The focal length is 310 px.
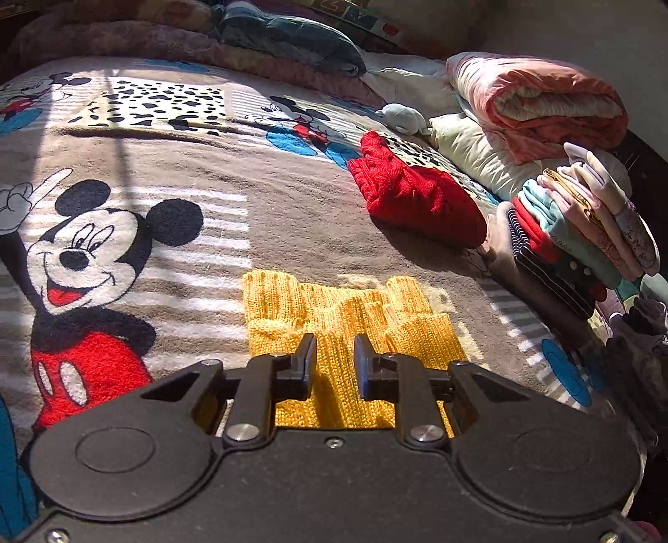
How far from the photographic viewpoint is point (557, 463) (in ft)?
0.134

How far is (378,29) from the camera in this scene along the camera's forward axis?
3.987ft

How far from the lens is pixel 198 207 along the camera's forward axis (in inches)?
10.83

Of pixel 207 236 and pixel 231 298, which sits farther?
pixel 207 236

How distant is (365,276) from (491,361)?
16.5 centimetres

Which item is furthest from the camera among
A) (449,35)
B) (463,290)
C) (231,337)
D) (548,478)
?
(449,35)

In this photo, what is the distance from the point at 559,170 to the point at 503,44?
4.645ft

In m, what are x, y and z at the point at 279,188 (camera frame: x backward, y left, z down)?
(-0.355, 0.066, -0.095)

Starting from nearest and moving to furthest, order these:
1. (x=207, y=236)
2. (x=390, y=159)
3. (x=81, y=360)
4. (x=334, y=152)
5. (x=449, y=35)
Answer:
1. (x=81, y=360)
2. (x=207, y=236)
3. (x=390, y=159)
4. (x=334, y=152)
5. (x=449, y=35)

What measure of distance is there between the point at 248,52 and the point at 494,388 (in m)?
1.076

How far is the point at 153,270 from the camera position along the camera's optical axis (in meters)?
0.204

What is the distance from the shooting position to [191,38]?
699 millimetres

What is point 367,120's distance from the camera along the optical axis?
84.4cm

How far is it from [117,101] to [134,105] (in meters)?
0.045

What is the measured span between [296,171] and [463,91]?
0.818 metres

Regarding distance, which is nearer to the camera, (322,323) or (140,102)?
(322,323)

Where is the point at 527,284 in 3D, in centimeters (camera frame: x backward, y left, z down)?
(-42.1, -29.8, 2.3)

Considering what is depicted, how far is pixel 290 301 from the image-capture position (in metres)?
0.216

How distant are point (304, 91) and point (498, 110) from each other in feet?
1.915

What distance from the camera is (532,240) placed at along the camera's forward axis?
417mm

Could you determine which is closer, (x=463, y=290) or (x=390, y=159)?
(x=463, y=290)

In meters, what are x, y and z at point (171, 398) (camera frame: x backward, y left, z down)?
(-0.072, 0.045, 0.036)

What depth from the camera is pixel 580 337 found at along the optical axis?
41.4 cm
